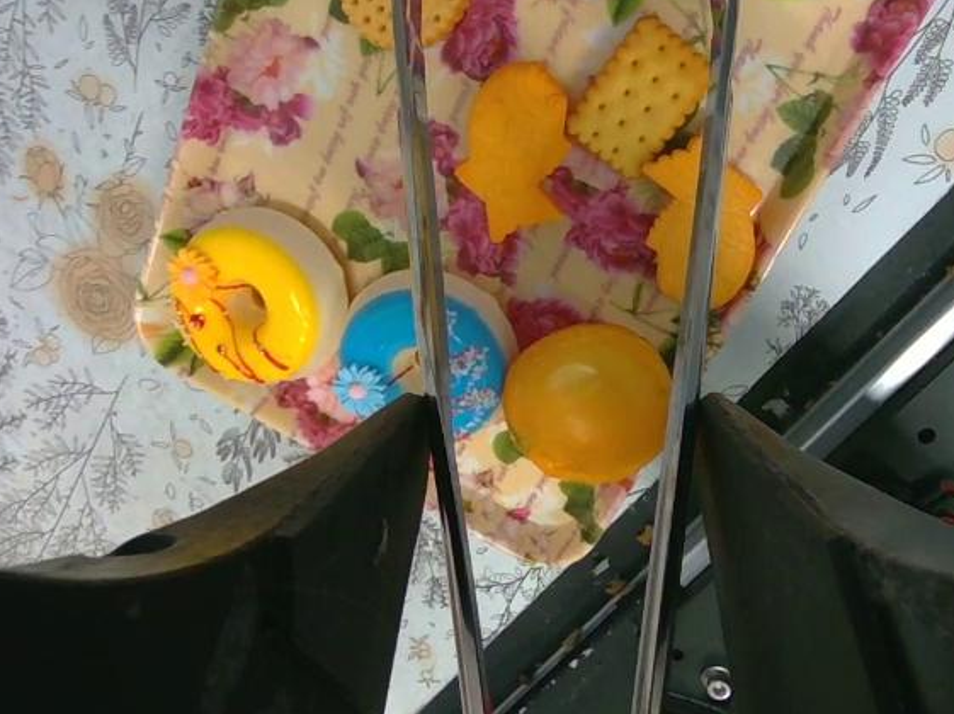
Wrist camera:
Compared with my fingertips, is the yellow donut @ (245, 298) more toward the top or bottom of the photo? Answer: top
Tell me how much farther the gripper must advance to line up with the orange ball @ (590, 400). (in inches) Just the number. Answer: 2.5
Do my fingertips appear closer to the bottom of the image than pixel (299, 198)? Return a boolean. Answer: true
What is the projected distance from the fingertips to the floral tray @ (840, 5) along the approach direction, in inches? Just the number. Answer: 5.8
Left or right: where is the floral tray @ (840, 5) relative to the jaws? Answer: right
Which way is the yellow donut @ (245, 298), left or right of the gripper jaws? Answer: left
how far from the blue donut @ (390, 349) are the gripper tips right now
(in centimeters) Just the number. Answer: 12.9
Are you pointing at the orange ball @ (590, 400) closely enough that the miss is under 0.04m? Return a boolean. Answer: false
